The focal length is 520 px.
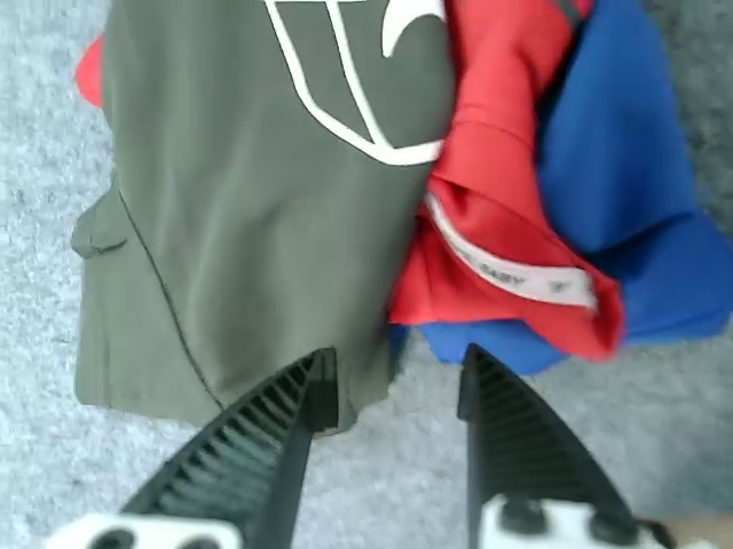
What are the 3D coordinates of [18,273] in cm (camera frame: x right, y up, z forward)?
(-18.4, 0.1, 27.6)

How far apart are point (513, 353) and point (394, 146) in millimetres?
87

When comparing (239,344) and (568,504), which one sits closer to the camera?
(568,504)

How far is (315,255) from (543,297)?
76 millimetres

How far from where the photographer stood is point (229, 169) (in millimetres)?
190

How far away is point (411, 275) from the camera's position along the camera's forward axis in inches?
7.14

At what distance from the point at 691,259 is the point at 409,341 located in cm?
11.1

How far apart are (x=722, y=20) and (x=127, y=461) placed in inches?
13.01

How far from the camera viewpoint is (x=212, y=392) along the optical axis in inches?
8.60

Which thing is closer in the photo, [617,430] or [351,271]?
[351,271]

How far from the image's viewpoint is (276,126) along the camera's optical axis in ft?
0.586

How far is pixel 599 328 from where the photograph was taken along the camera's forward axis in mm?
155

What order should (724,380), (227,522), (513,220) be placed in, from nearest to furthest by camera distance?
(227,522)
(513,220)
(724,380)

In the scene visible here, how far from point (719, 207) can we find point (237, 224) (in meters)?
0.177

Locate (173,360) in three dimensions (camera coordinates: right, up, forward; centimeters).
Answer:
(-8.3, -3.7, 22.5)

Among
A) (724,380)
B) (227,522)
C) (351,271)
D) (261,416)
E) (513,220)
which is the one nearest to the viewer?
(227,522)

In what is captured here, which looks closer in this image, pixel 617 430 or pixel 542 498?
pixel 542 498

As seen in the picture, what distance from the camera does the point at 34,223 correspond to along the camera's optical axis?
26.9 cm

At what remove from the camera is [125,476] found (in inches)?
10.96

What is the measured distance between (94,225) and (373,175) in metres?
0.150

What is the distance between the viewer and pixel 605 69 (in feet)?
0.422

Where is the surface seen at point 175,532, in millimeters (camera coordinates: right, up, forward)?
(-26, -36, 72)

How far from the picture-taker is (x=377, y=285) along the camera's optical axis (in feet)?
0.559
